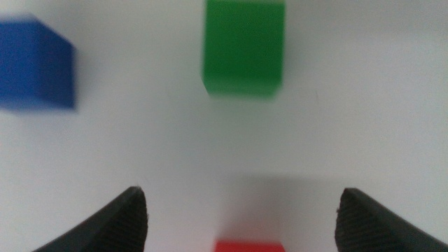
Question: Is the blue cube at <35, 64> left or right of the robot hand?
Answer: Left.

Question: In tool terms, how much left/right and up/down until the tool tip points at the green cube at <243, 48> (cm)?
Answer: 0.5cm right, 4.8cm up.

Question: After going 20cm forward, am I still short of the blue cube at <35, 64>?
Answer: No.

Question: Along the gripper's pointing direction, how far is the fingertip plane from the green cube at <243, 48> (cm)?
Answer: 9.8cm.

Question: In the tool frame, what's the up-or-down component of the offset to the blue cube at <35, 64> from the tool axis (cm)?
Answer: 3.8cm up.

